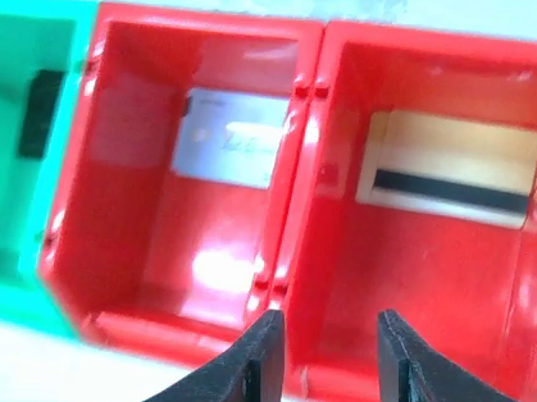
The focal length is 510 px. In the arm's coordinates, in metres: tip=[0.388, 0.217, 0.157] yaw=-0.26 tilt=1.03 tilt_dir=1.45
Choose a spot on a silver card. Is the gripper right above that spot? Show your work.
Silver card: at (230, 138)
Spot straight below the gripper: (388, 324)
Offset right in the image ≈ -0.095 m
Offset up in the image ≈ 0.115 m
Image right, in the arm's axes = (cos(yaw), sin(yaw)) = (cos(-0.26), sin(-0.26)) = (0.966, -0.257)
Image up, in the arm's axes = (-sin(yaw), cos(yaw)) = (0.257, 0.966)
Move = offset right × image right + offset up × image up = -0.095 × (0.966, -0.257) + 0.115 × (0.257, 0.966) = (-0.062, 0.136) m
Target = tip + move = (0.388, 0.217) + (-0.062, 0.136) = (0.326, 0.353) m
Length of the move = √((-0.062)² + 0.136²) = 0.149 m
Lined up (within 0.02 m)? 0.149 ≥ 0.02, so no
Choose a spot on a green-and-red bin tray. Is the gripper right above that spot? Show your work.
Green-and-red bin tray: at (300, 145)
Spot straight below the gripper: (388, 324)
Offset right in the image ≈ -0.027 m
Offset up in the image ≈ 0.079 m
Image right, in the arm's axes = (cos(yaw), sin(yaw)) = (cos(-0.26), sin(-0.26)) = (0.966, -0.257)
Image up, in the arm's axes = (-sin(yaw), cos(yaw)) = (0.257, 0.966)
Move = offset right × image right + offset up × image up = -0.027 × (0.966, -0.257) + 0.079 × (0.257, 0.966) = (-0.006, 0.083) m
Target = tip + move = (0.388, 0.217) + (-0.006, 0.083) = (0.382, 0.300) m
Length of the move = √((-0.006)² + 0.083²) = 0.083 m
Lined up (within 0.02 m)? 0.083 ≥ 0.02, so no
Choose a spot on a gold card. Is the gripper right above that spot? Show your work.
Gold card: at (454, 170)
Spot straight below the gripper: (388, 324)
Offset right in the image ≈ 0.039 m
Offset up in the image ≈ 0.086 m
Image right, in the arm's axes = (cos(yaw), sin(yaw)) = (cos(-0.26), sin(-0.26)) = (0.966, -0.257)
Image up, in the arm's axes = (-sin(yaw), cos(yaw)) = (0.257, 0.966)
Move = offset right × image right + offset up × image up = 0.039 × (0.966, -0.257) + 0.086 × (0.257, 0.966) = (0.060, 0.073) m
Target = tip + move = (0.388, 0.217) + (0.060, 0.073) = (0.448, 0.290) m
Length of the move = √(0.060² + 0.073²) = 0.094 m
Lined up (within 0.02 m)? 0.094 ≥ 0.02, so no
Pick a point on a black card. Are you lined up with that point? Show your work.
Black card: at (41, 113)
Spot straight below the gripper: (388, 324)
Offset right in the image ≈ -0.232 m
Offset up in the image ≈ 0.144 m
Image right, in the arm's axes = (cos(yaw), sin(yaw)) = (cos(-0.26), sin(-0.26)) = (0.966, -0.257)
Image up, in the arm's axes = (-sin(yaw), cos(yaw)) = (0.257, 0.966)
Move = offset right × image right + offset up × image up = -0.232 × (0.966, -0.257) + 0.144 × (0.257, 0.966) = (-0.187, 0.199) m
Target = tip + move = (0.388, 0.217) + (-0.187, 0.199) = (0.201, 0.416) m
Length of the move = √((-0.187)² + 0.199²) = 0.273 m
Lined up (within 0.02 m)? 0.273 ≥ 0.02, so no
